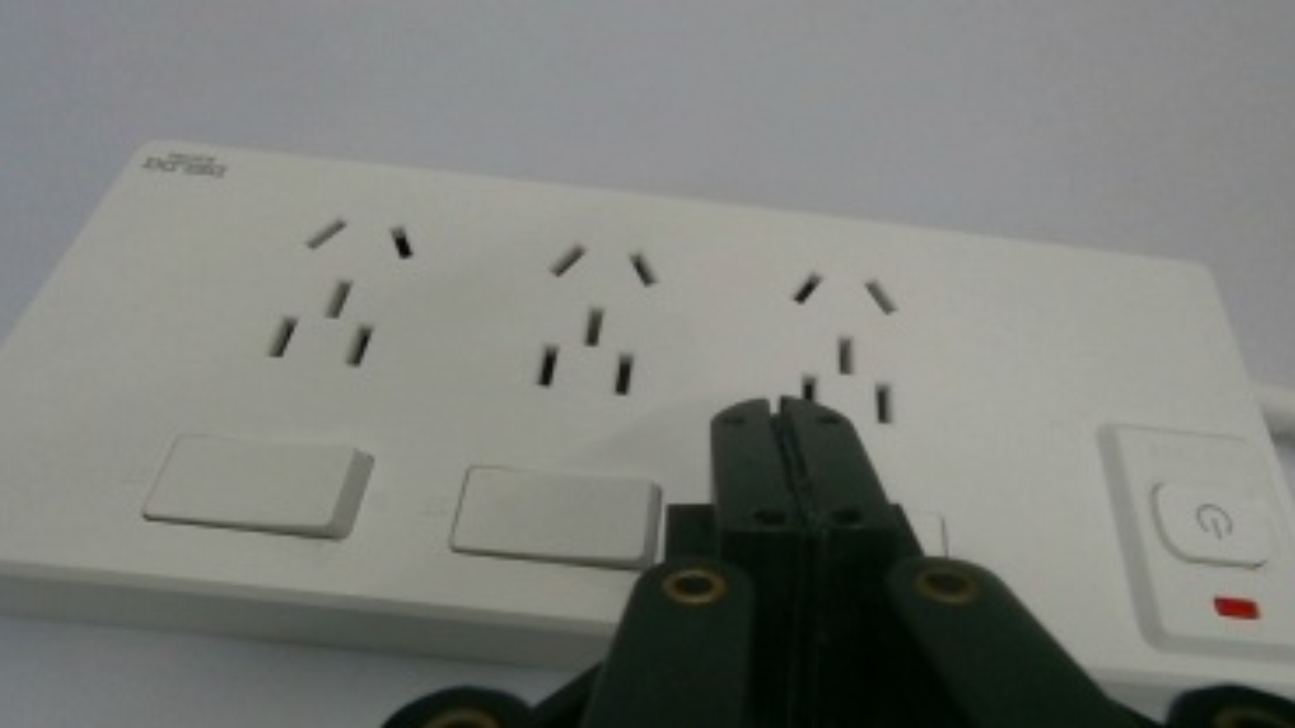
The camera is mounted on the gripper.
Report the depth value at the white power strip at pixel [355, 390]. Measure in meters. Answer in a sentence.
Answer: The white power strip at pixel [355, 390] sits 0.120 m from the camera.
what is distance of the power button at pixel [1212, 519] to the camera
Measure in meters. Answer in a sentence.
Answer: From where the picture was taken, the power button at pixel [1212, 519] is about 0.118 m away.
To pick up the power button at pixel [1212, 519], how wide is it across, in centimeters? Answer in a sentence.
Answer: To grasp the power button at pixel [1212, 519], the gripper must open about 1.7 cm.
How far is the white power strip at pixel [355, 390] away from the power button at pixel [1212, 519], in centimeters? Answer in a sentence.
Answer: Measured point to point, the white power strip at pixel [355, 390] and the power button at pixel [1212, 519] are 13.7 cm apart.
